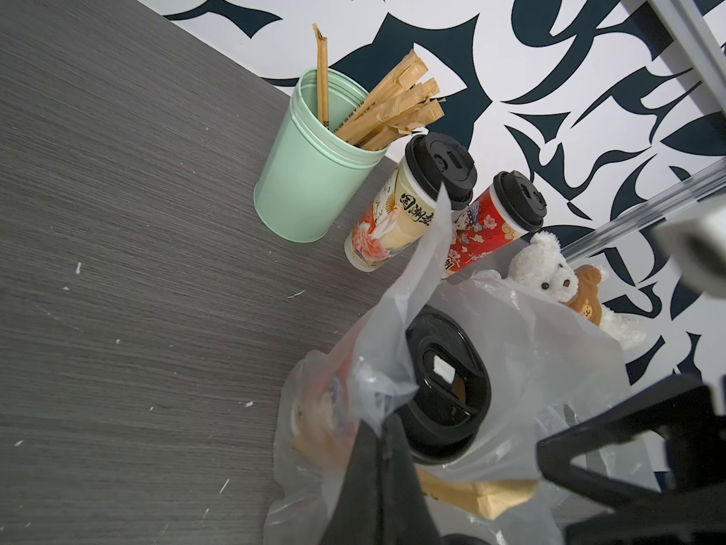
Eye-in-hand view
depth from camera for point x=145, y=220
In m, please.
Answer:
About 0.299 meters
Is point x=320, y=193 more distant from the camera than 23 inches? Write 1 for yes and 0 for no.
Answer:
0
